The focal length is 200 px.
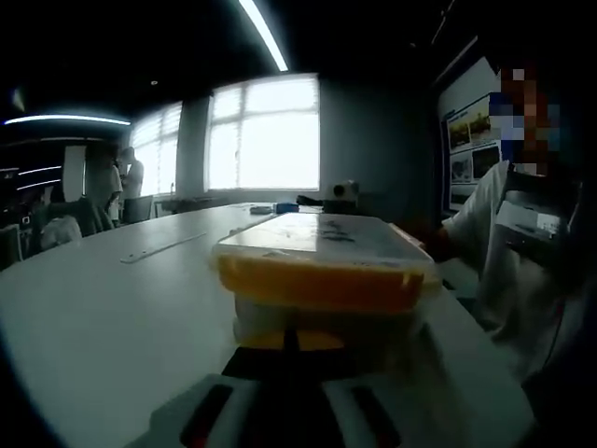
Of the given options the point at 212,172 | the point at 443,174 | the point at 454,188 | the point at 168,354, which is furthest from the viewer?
the point at 212,172

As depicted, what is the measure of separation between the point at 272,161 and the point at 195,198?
141.9 centimetres

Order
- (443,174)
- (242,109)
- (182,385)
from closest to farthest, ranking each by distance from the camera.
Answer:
(182,385)
(443,174)
(242,109)

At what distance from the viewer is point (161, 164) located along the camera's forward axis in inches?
118.67

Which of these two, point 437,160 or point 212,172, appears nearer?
point 437,160

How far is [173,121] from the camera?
9.132 ft

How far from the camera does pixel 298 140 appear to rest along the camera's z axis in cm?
245.5

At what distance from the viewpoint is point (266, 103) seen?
7.947ft

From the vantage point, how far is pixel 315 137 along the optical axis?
7.857ft

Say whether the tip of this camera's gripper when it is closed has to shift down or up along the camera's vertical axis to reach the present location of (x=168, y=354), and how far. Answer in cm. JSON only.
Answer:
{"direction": "down", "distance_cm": 5.2}

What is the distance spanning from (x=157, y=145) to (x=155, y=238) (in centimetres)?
390.0

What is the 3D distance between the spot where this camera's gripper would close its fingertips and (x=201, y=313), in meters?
0.130

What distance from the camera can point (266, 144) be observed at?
100.82 inches

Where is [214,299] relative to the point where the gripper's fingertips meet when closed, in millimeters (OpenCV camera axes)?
(-100, 28, 101)

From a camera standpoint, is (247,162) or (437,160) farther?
(247,162)

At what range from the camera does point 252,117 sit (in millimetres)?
2514

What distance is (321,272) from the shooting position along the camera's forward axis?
10.0cm

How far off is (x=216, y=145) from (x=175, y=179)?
101.6 cm

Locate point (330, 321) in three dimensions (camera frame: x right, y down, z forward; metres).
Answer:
(0.020, 0.048, 0.105)

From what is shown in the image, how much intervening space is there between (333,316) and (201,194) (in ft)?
10.685

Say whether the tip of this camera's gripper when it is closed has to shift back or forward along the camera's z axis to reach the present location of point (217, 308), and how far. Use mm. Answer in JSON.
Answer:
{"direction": "forward", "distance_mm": 82}

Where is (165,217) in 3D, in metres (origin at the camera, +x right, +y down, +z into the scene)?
(-0.745, -0.107, 0.951)

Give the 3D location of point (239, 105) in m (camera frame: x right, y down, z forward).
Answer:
(-0.890, -2.063, 2.512)

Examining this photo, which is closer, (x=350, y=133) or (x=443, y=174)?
(x=443, y=174)

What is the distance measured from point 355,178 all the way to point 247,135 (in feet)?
5.477

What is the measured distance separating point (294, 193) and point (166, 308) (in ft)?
8.124

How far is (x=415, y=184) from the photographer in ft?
6.969
